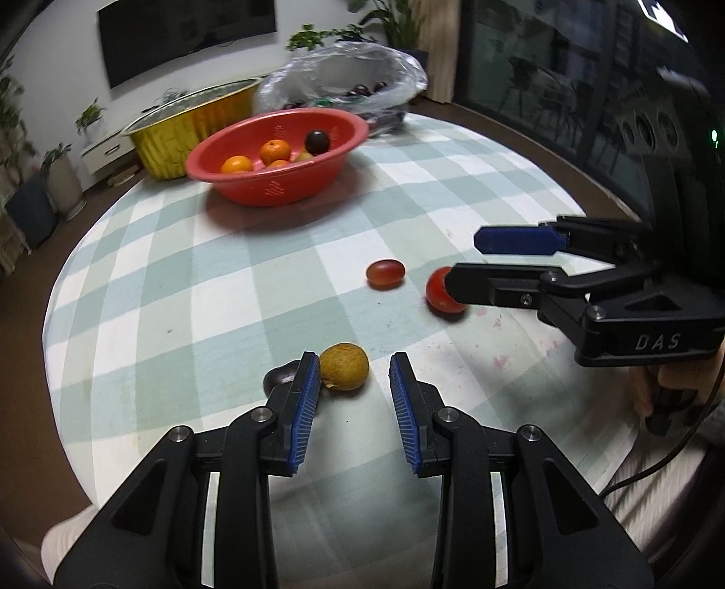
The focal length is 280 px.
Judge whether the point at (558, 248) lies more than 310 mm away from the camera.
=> No.
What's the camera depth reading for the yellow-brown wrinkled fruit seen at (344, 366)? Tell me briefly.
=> About 137 mm.
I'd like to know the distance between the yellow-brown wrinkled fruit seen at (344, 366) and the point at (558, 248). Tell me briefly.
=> Just about 143 mm.
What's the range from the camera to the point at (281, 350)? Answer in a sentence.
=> Its depth is about 167 mm.
